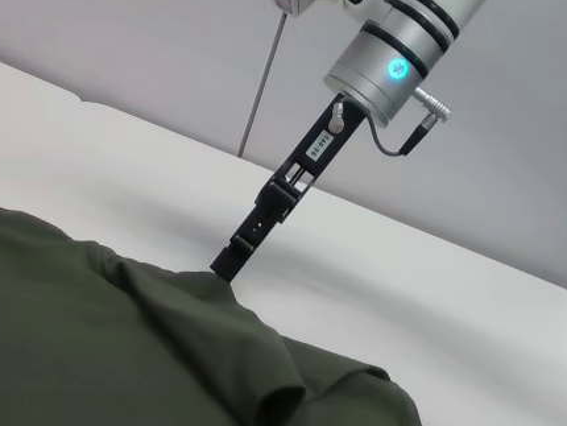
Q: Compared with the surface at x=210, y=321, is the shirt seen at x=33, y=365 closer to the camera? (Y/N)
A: Y
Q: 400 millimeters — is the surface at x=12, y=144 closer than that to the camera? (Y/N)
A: N
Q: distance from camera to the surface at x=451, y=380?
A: approx. 563 millimeters
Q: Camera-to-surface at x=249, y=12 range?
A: approx. 844 millimeters
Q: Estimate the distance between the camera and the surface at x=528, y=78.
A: approx. 796 millimeters
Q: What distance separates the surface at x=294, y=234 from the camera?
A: approx. 724 millimeters
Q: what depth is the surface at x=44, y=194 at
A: approx. 629 millimeters
